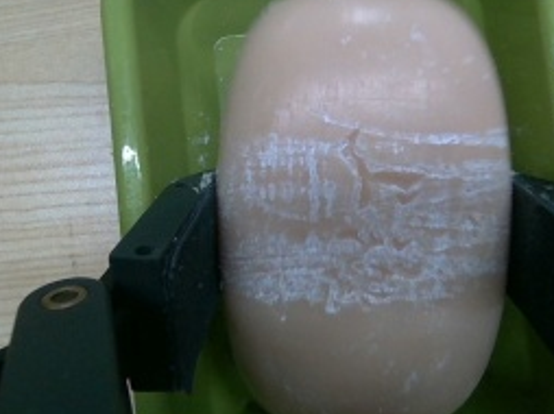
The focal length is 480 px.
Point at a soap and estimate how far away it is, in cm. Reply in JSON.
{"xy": [363, 162], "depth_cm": 7.0}
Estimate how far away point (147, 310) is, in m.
0.066
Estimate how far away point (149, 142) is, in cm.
9.7
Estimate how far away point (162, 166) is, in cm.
9.6
